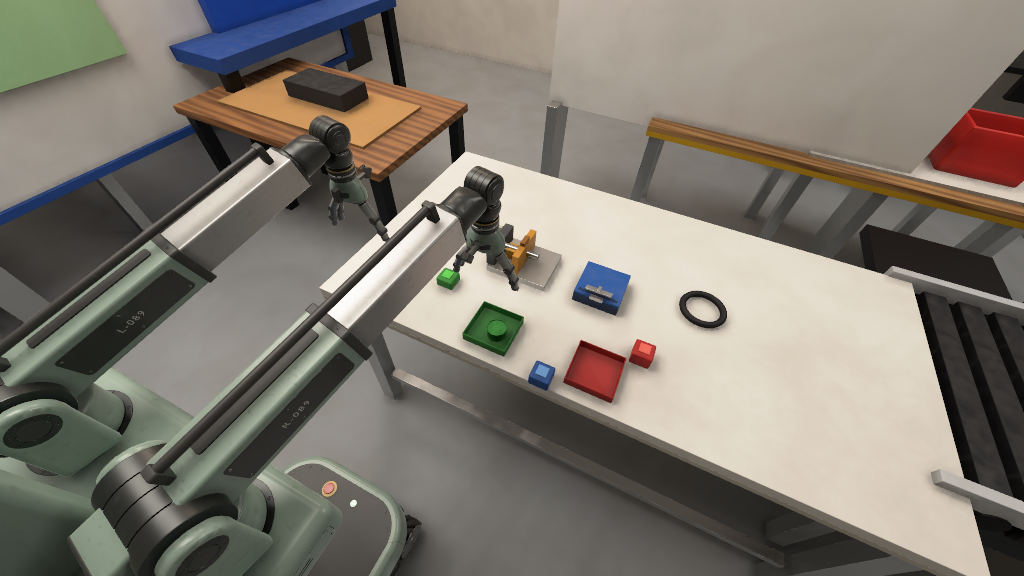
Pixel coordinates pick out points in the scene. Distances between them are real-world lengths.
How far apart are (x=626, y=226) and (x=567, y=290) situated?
1.317ft

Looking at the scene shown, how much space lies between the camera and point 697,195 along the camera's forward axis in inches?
113.55

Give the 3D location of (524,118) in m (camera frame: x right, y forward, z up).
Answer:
(0.113, 3.566, 1.527)

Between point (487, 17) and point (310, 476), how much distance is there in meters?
4.470

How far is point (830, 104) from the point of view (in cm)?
168.7

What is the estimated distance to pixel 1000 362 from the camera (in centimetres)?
113.7

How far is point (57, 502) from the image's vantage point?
20.08 inches

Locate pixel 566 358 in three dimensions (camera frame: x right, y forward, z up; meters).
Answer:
(0.148, 1.078, -0.192)

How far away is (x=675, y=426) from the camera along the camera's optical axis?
0.964 m

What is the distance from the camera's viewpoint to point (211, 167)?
2900mm

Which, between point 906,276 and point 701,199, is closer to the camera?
point 906,276

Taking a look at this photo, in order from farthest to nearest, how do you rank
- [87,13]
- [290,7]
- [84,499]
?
[290,7] > [87,13] > [84,499]

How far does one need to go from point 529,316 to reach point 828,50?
1.639 metres

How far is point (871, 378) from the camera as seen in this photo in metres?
1.071

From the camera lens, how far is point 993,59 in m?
1.405

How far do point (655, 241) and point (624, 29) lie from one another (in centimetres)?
111.2

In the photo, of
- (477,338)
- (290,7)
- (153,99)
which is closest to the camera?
(477,338)

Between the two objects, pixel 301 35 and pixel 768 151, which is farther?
pixel 301 35

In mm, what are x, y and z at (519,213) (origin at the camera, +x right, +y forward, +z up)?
(28, 1480, 279)

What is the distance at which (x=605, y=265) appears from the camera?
1.317m

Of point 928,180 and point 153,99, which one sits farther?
point 153,99

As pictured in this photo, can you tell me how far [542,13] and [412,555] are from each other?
445.1cm

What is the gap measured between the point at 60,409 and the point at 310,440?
46.70 inches
